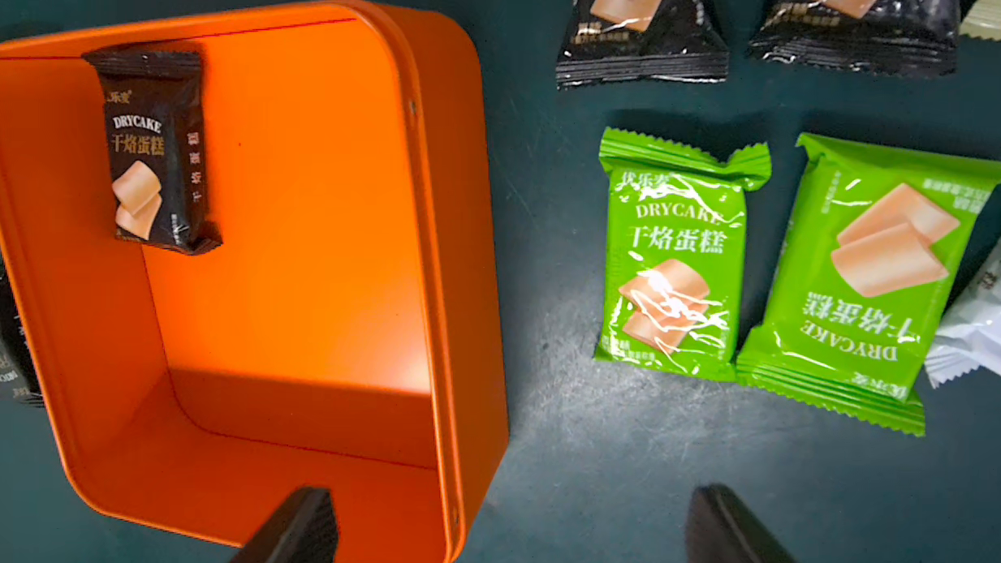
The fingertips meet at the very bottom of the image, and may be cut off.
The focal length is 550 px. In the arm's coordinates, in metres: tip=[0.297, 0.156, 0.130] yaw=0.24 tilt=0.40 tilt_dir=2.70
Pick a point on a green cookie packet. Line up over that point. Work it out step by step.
Green cookie packet: at (889, 207)
Spot straight below the gripper: (600, 307)
Offset right in the picture ≈ 0.082 m
Offset up in the picture ≈ 0.040 m
Picture right, in the arm's axes = (cos(yaw), sin(yaw)) = (cos(0.24), sin(0.24)) = (0.971, 0.238)
Picture up, in the arm's axes = (-sin(yaw), cos(yaw)) = (-0.238, 0.971)
Move = offset right · picture right + offset up · picture up = 0.082 · (0.971, 0.238) + 0.040 · (-0.238, 0.971) = (0.070, 0.058) m
New position = tip + move = (0.297, 0.156) + (0.070, 0.058) = (0.367, 0.214) m
Distance to move = √(0.070² + 0.058²) = 0.091 m
Lined up to begin with (within 0.02 m)? 0.091 ≥ 0.02, so no
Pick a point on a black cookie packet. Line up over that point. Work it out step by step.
Black cookie packet: at (867, 7)
Spot straight below the gripper: (600, 307)
Offset right in the picture ≈ 0.068 m
Offset up in the picture ≈ 0.092 m
Picture right, in the arm's axes = (cos(yaw), sin(yaw)) = (cos(0.24), sin(0.24)) = (0.971, 0.238)
Picture up, in the arm's axes = (-sin(yaw), cos(yaw)) = (-0.238, 0.971)
Move = offset right · picture right + offset up · picture up = 0.068 · (0.971, 0.238) + 0.092 · (-0.238, 0.971) = (0.044, 0.106) m
New position = tip + move = (0.297, 0.156) + (0.044, 0.106) = (0.341, 0.262) m
Distance to move = √(0.044² + 0.106²) = 0.115 m
Lined up to begin with (within 0.02 m)? 0.115 ≥ 0.02, so no
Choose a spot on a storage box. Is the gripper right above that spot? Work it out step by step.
Storage box: at (294, 358)
Spot straight below the gripper: (600, 307)
Offset right in the picture ≈ -0.143 m
Offset up in the picture ≈ -0.047 m
Picture right, in the arm's axes = (cos(yaw), sin(yaw)) = (cos(0.24), sin(0.24)) = (0.971, 0.238)
Picture up, in the arm's axes = (-sin(yaw), cos(yaw)) = (-0.238, 0.971)
Move = offset right · picture right + offset up · picture up = -0.143 · (0.971, 0.238) + (-0.047) · (-0.238, 0.971) = (-0.128, -0.080) m
New position = tip + move = (0.297, 0.156) + (-0.128, -0.080) = (0.169, 0.076) m
Distance to move = √((-0.128)² + (-0.080)²) = 0.151 m
Lined up (within 0.02 m)? 0.151 ≥ 0.02, so no
